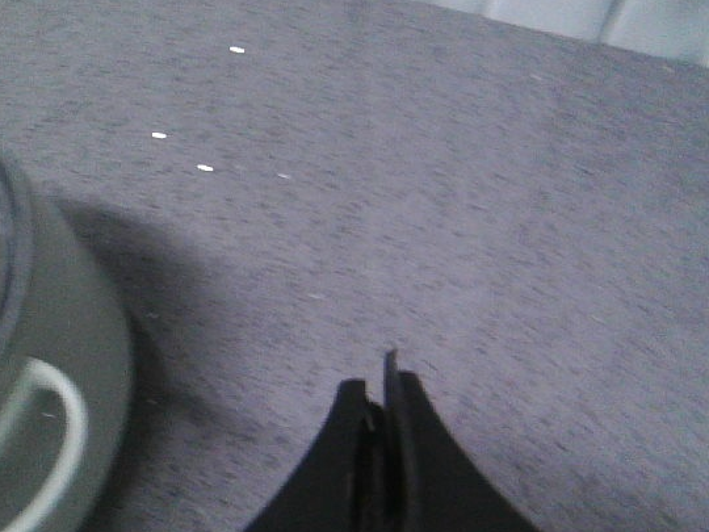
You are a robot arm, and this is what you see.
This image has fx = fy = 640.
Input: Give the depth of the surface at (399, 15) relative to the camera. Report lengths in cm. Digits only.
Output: 50.6
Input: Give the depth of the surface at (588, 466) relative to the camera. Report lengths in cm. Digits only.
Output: 32.6
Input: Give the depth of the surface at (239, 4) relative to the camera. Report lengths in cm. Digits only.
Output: 51.5
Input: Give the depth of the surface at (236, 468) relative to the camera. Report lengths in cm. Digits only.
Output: 32.9
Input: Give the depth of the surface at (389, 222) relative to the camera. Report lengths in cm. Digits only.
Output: 40.5
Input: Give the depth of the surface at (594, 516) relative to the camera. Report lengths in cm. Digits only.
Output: 31.4
